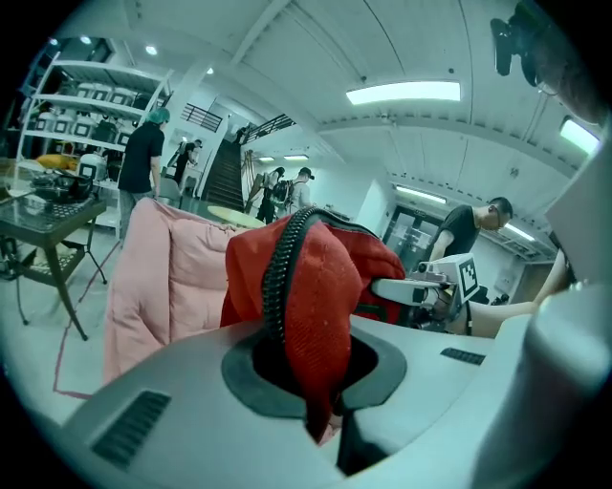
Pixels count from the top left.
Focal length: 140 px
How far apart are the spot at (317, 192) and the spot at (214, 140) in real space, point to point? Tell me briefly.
Around 11 feet, point to point.
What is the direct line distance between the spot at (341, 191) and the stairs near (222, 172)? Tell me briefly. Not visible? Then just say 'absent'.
Somewhere around 12 feet.
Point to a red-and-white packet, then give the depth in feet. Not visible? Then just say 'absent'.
absent
